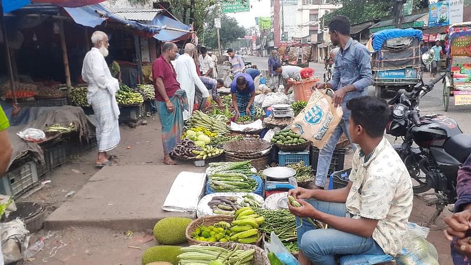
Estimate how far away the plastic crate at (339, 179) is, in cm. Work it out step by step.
Endpoints: (328, 188), (351, 168)
Real size ≈ 37.0 cm
Size in the image = √((351 − 328)² + (188 − 168)²) = 30 px
Focal length ≈ 340 px
Depth = focal length × real size / size in the image = 340 × 37.0 / 30 = 419.3 cm
